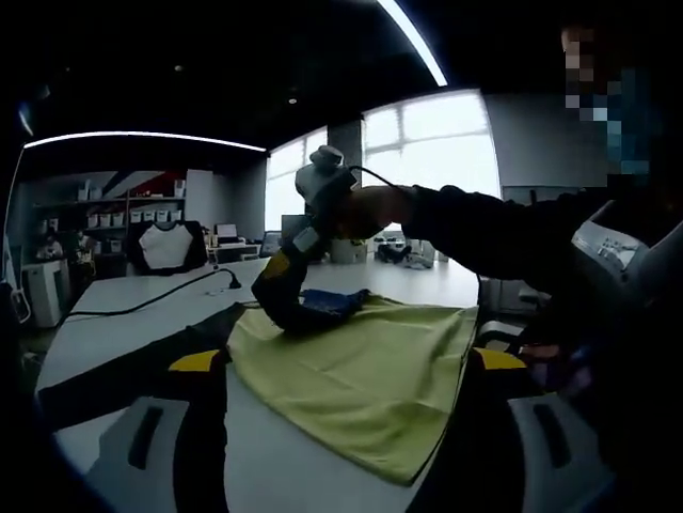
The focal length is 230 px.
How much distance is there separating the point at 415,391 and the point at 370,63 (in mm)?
2858

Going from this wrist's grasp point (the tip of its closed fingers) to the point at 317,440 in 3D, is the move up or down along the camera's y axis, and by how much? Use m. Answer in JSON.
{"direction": "down", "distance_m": 0.090}

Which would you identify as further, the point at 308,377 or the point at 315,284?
the point at 315,284

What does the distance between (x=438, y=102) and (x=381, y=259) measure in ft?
7.82

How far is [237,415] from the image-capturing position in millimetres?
139

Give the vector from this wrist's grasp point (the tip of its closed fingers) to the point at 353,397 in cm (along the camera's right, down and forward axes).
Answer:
(0.6, 8.2, 5.3)

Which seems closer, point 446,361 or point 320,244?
point 446,361

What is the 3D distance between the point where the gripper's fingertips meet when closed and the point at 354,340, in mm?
186

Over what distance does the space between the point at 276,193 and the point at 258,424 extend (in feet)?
14.39

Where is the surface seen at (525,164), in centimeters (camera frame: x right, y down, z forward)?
(182.4, -93.4, 164.7)

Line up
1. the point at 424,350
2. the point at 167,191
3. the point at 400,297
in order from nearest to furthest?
the point at 424,350 < the point at 400,297 < the point at 167,191

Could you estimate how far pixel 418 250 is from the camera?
1.08 metres

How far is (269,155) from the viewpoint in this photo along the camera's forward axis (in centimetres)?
421.0

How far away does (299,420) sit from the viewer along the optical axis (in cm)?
14.3

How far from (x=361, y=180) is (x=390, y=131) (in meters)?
0.78

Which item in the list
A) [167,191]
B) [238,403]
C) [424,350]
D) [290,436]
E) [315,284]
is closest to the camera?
[290,436]

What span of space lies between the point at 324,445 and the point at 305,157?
4.01 metres

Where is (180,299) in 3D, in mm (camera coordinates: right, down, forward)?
(-425, 115, 436)

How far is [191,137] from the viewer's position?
2649 millimetres

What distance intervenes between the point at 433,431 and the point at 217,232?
3.64 meters

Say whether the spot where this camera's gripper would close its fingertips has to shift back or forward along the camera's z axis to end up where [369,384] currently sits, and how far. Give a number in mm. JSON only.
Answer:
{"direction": "forward", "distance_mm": 72}

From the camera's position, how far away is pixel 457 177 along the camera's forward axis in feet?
7.23

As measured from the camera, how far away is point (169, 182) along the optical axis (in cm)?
357.6

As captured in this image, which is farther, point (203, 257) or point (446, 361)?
point (203, 257)

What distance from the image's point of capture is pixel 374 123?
9.041 feet

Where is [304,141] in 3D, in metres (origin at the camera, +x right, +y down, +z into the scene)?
(-0.816, -2.024, 3.615)

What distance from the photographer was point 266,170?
4.24m
